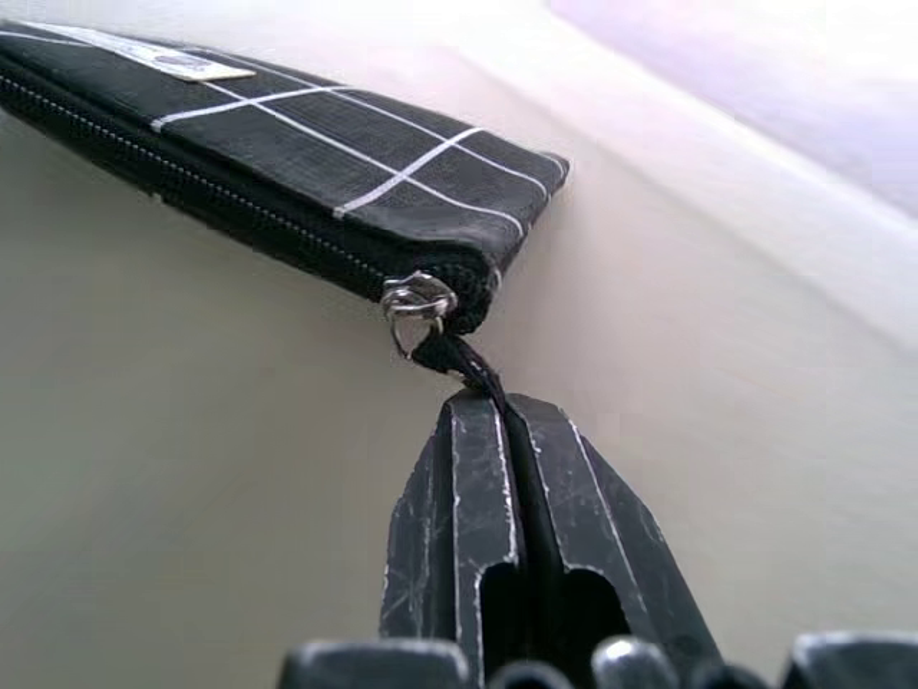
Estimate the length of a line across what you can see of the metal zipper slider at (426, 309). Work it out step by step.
Actual size ≈ 1.1 cm
Edges: (388, 323), (456, 300)
Apparent size = √((456 - 388)² + (323 - 300)²) = 72 px
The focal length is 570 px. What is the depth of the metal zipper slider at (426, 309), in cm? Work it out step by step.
Distance = focal length · actual size / apparent size = 570 · 1.1 / 72 = 8.7 cm
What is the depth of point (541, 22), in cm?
26.2
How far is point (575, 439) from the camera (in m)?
0.073
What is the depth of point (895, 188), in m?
0.217
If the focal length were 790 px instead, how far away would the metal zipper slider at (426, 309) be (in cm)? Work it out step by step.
Distance = focal length · actual size / apparent size = 790 · 1.1 / 72 = 12.1 cm
